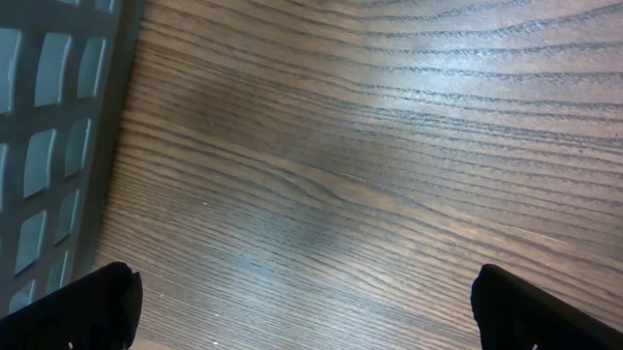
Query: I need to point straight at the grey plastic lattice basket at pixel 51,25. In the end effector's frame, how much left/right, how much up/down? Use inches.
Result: The gripper should go 3.1in to the left and 2.6in up.
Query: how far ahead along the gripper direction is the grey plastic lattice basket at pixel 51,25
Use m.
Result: Roughly 0.045m.
